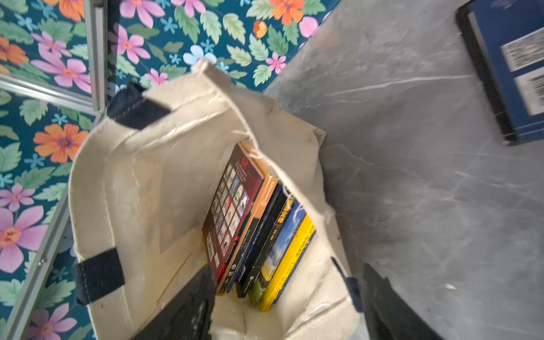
left or right of the gripper, the books at pixel (x=259, y=233)?

Left.

Still short of the books at pixel (x=259, y=233) after the jaws advance 20 centimeters straight ahead?

No.

